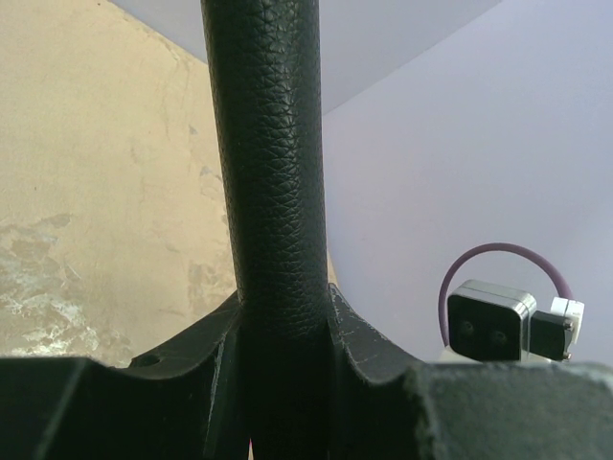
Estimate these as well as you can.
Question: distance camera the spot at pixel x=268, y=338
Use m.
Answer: around 0.094 meters

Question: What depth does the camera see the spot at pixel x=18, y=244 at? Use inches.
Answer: around 12.7 inches

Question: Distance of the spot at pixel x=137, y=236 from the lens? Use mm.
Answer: around 427 millimeters

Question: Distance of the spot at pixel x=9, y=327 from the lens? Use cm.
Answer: around 29.5 centimeters

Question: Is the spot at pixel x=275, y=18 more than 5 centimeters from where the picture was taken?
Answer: yes

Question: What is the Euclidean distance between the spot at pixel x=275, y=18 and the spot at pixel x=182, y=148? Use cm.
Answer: around 51.6 centimeters

